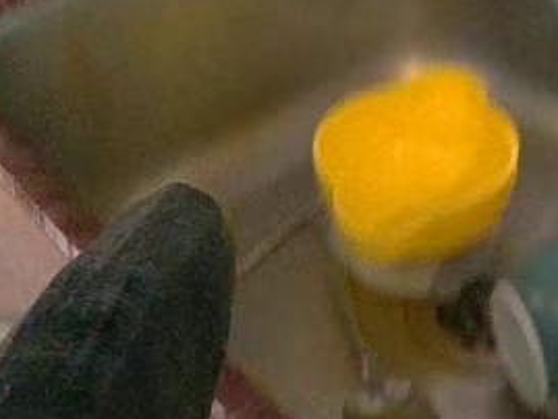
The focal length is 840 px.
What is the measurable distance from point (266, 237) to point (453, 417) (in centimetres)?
15.7

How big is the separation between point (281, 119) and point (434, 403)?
213mm

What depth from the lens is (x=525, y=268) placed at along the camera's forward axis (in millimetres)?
357

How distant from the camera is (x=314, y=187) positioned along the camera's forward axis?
1.651 ft

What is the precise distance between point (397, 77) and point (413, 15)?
0.138ft

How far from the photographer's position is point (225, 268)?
10.0cm

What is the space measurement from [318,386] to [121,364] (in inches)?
13.62

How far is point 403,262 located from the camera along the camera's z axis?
0.408 meters

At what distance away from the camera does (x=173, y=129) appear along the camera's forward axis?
19.16 inches

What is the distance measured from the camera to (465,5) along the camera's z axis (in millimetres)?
514

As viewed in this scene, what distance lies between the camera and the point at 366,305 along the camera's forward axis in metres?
0.441

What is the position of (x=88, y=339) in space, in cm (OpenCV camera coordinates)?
(-1.5, 1.0, 7.1)

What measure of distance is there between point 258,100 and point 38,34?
144 millimetres

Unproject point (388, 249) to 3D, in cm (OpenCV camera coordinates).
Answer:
(5.3, 1.9, 39.8)

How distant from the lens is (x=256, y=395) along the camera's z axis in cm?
19.9

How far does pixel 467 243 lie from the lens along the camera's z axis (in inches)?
16.48

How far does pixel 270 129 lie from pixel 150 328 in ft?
1.475

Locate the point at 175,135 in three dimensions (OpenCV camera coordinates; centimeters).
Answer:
(-5.7, -4.2, 49.0)
